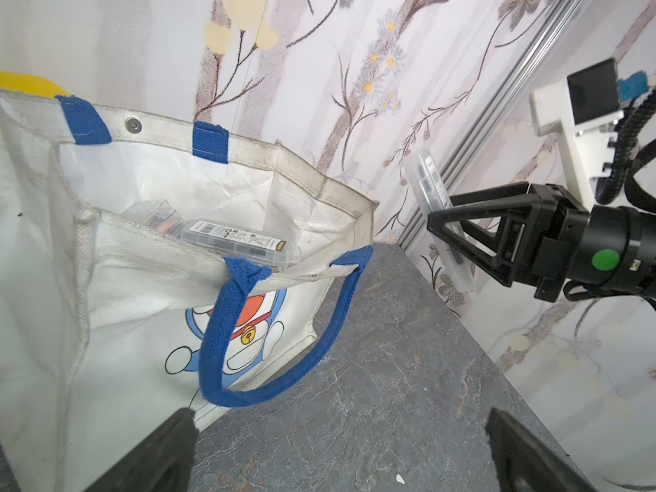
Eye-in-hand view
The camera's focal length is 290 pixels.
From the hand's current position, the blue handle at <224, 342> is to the left.
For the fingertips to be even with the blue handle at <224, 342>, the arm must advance 79 millimetres.
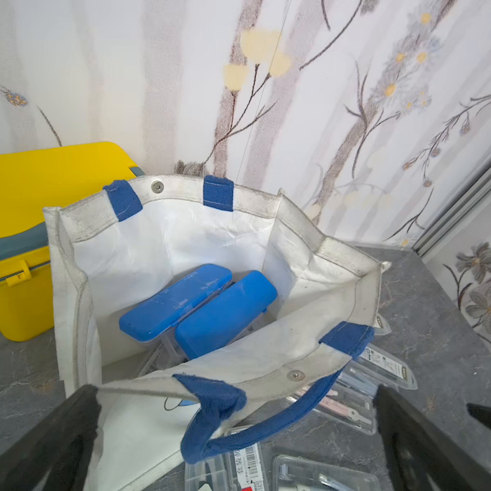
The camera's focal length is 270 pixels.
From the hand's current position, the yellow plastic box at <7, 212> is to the left.
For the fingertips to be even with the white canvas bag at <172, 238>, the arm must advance 241 millimetres.
